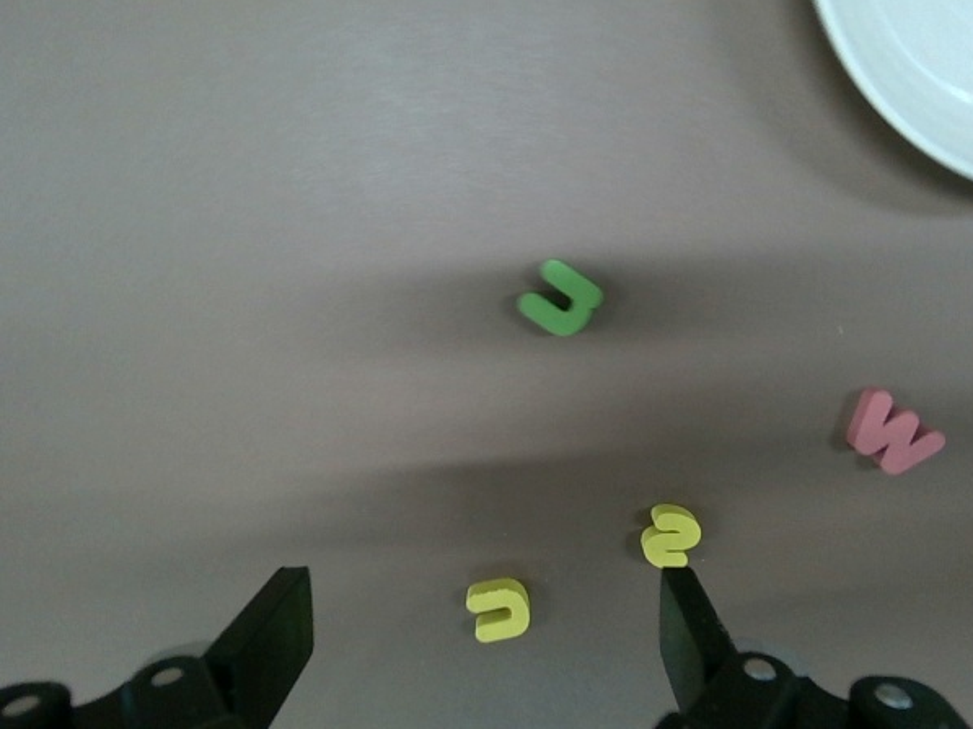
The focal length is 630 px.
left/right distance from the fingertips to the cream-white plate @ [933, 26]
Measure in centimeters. 14.4 centimeters right.
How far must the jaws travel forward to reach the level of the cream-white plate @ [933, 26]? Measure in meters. 0.057 meters.
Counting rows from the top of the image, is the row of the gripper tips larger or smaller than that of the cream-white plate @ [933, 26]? Larger.
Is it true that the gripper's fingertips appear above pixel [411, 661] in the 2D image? Yes.
